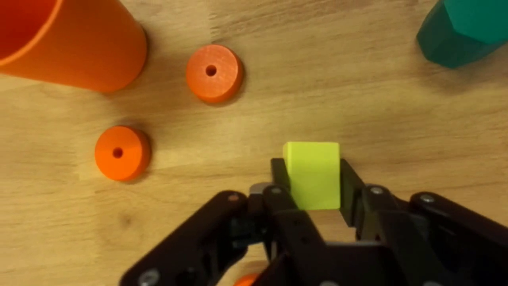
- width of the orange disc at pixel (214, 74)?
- 3.6 cm
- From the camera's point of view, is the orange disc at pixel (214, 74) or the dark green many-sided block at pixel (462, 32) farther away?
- The orange disc
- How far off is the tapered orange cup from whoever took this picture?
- 13.4 cm
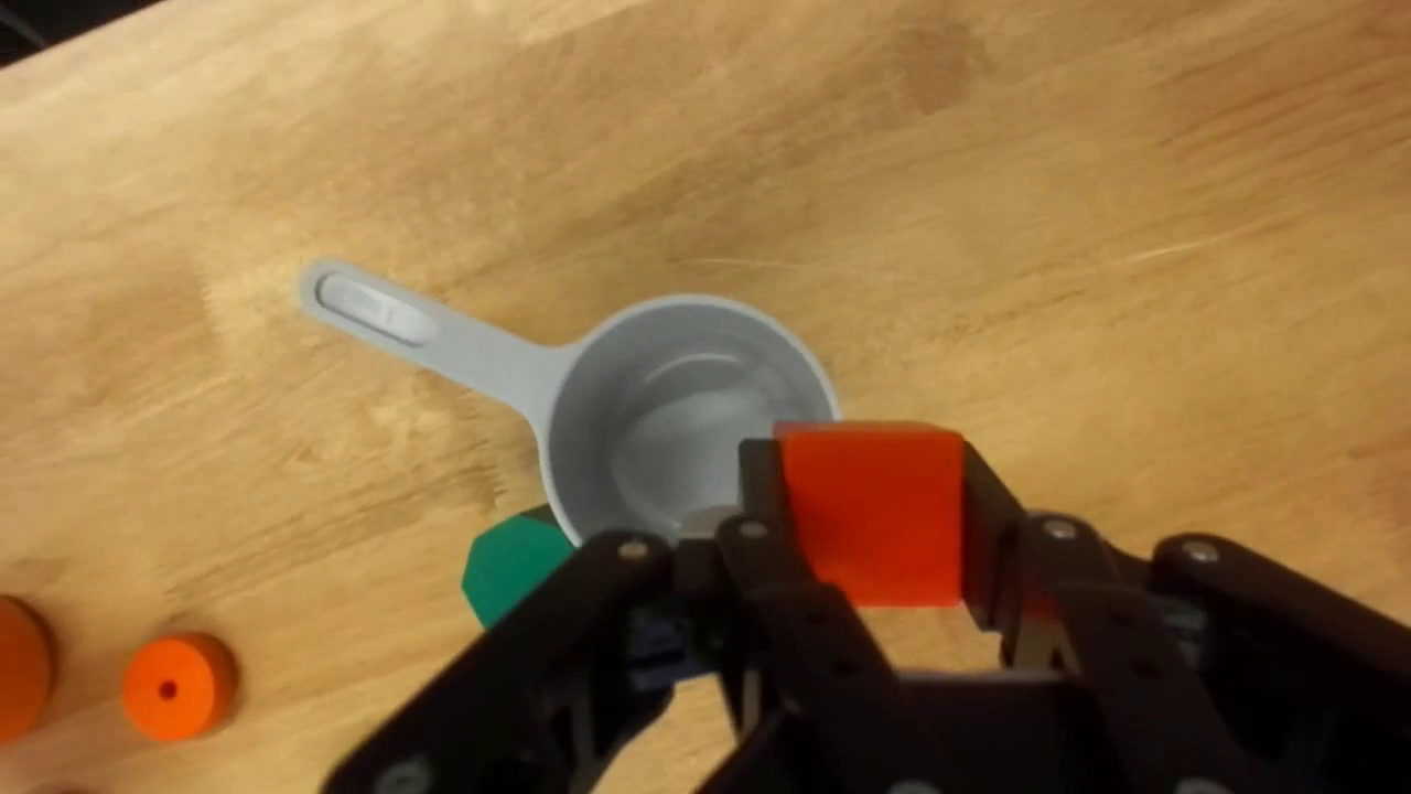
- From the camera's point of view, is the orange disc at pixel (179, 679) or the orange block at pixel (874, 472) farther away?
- The orange disc
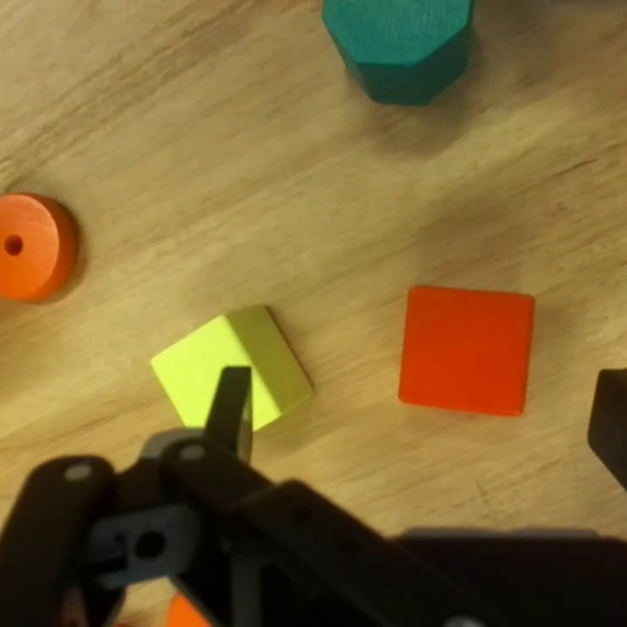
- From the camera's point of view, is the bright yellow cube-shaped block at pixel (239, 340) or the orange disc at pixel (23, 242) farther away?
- The orange disc
